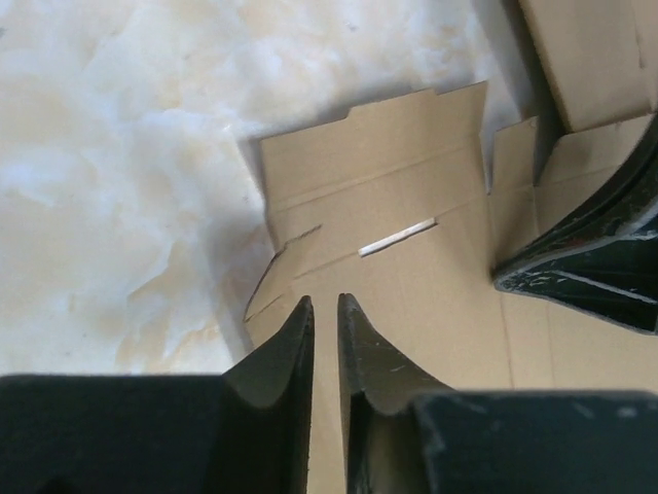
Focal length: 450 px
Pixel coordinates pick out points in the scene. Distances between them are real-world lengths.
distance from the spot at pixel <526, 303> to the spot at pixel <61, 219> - 25.0 centimetres
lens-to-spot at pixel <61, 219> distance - 14.9 centimetres
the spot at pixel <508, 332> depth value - 27.2 centimetres
